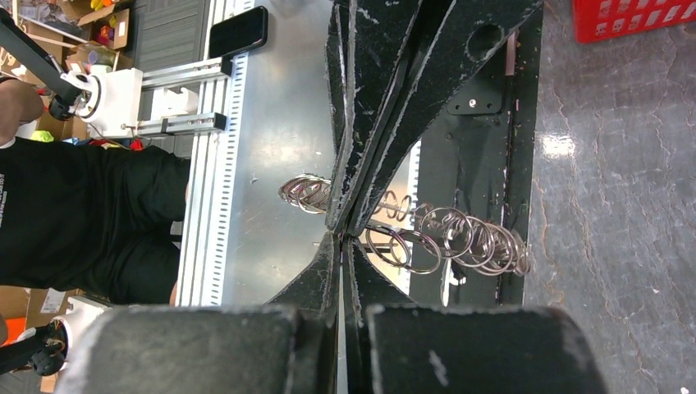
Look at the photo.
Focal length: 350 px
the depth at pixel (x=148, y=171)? 84.2 centimetres.
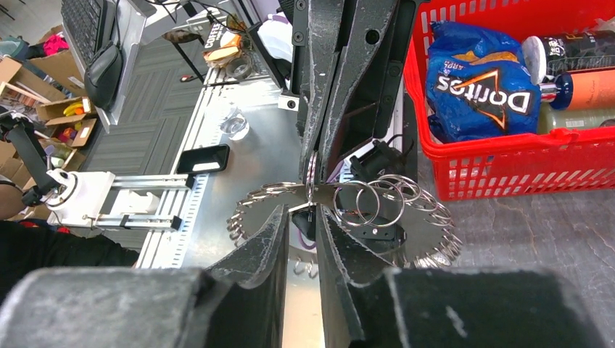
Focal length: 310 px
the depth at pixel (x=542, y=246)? 50.2 centimetres.
